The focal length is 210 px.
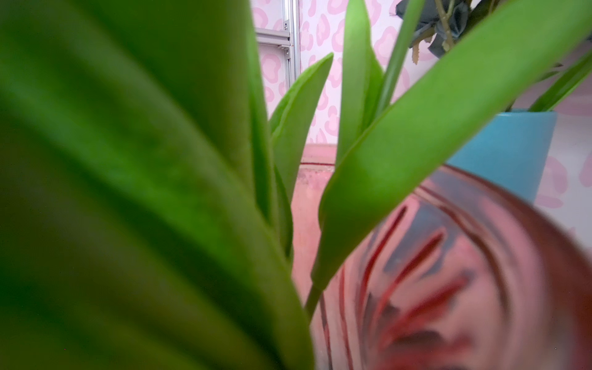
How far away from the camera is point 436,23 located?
22.6 cm

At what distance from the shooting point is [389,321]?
0.211 m

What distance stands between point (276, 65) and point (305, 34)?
0.111 m

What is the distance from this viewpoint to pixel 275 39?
0.570 meters

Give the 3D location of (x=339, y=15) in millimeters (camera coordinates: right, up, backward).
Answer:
(106, 374, -484)

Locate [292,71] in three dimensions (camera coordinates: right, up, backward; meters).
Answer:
(-0.005, 0.326, -0.626)

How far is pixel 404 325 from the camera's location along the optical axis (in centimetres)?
20.9

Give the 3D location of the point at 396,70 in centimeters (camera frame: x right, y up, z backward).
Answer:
(3.8, 4.0, -7.6)

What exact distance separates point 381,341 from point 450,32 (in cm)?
26.6

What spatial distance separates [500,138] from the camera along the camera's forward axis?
0.589ft

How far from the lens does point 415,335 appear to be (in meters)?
0.193

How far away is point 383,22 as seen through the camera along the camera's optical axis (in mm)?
410

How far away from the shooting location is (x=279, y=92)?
648 mm

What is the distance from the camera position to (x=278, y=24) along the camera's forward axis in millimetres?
589
